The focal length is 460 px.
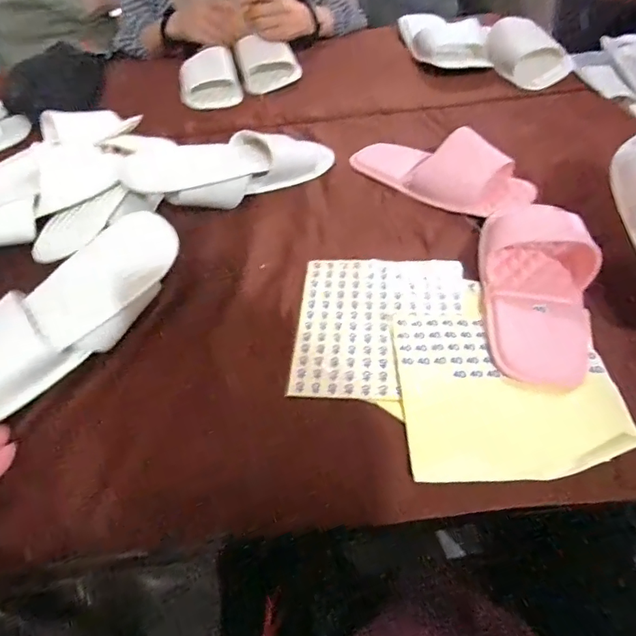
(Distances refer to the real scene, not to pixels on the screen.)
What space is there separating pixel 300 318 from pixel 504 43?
2.223ft

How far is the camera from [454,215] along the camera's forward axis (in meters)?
0.533

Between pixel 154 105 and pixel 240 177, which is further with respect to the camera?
pixel 154 105

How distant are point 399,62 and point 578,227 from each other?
22.24 inches

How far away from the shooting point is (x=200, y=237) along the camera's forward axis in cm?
54.5

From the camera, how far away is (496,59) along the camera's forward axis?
0.816 m

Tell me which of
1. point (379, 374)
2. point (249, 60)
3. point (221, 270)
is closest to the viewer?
point (379, 374)

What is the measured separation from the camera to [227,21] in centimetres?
84.8

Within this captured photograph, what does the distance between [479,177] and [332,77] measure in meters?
0.457

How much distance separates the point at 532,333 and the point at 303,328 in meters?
0.204

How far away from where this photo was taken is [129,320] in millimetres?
423

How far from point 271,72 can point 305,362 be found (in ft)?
2.075

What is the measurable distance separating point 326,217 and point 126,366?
0.933 feet

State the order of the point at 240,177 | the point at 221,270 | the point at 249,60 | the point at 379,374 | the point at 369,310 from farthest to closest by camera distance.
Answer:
the point at 249,60 > the point at 240,177 > the point at 221,270 > the point at 369,310 > the point at 379,374

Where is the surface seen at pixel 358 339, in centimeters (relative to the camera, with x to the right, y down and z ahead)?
(3.7, 1.9, 42.5)

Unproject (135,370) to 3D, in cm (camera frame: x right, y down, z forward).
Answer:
(-16.8, 4.8, 42.6)

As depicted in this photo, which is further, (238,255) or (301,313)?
(238,255)

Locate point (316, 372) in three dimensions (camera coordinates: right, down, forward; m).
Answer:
(-0.001, 0.048, 0.405)

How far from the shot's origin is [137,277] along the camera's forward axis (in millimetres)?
429

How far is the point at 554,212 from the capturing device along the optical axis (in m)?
0.505

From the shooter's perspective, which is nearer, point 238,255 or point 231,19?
point 238,255

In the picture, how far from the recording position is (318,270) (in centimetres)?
48.9

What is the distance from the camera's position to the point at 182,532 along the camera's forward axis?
0.401 meters
